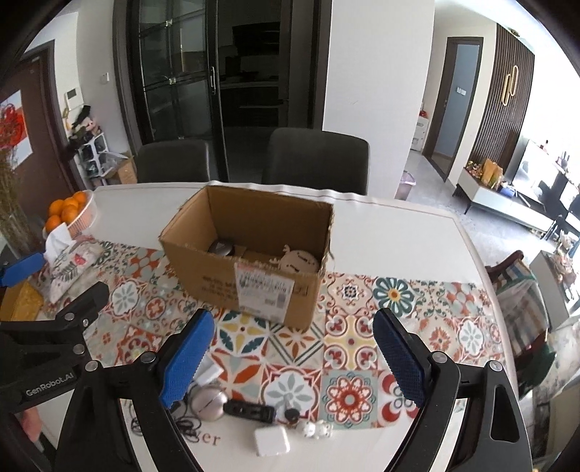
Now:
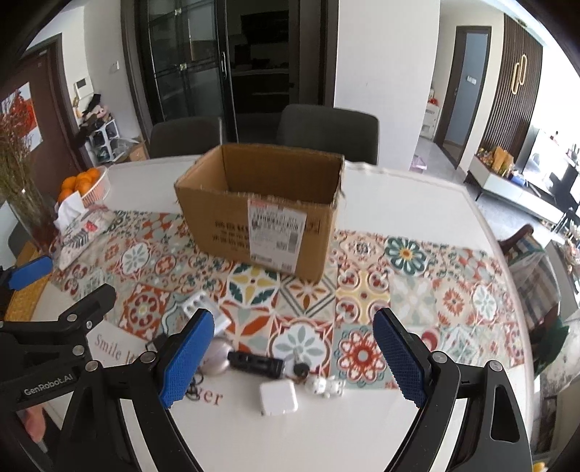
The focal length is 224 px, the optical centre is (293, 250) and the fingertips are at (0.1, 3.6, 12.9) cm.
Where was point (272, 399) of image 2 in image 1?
[266, 442]
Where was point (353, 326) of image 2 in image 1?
[340, 372]
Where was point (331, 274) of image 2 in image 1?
[319, 320]
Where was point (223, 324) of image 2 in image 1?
[216, 373]
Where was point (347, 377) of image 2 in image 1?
[335, 419]
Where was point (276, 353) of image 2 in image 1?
[267, 400]
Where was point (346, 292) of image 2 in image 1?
[334, 339]
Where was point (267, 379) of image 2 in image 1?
[261, 425]
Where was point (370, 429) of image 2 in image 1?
[357, 464]
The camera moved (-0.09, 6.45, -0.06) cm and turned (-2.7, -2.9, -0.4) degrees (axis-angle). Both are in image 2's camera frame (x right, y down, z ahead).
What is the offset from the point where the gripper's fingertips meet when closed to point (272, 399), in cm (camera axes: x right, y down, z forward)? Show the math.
In image 1: (266, 442)
Lens distortion: too large to triangulate
Depth by eye ≈ 22.6 cm
Right of the camera ≈ -2.5 cm
Down from the camera ≈ 18.0 cm
From the fingertips = (right, down, depth) − fingertips = (-2.5, 18.0, 22.6) − (0.1, 3.6, 12.9) = (-2.6, 14.4, 9.7) cm
Would closing now pinch that exact spot? no
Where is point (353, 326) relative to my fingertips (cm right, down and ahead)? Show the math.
In image 1: (340, 372)
Lens distortion: too large to triangulate
Depth by eye ≈ 31.7 cm
Right of the camera ≈ 9.1 cm
Down from the camera ≈ 11.6 cm
From the fingertips = (right, down, depth) − fingertips = (9.1, 11.6, 31.7) − (0.1, 3.6, 12.9) = (9.0, 8.0, 18.8) cm
Would closing now pinch that exact spot? no
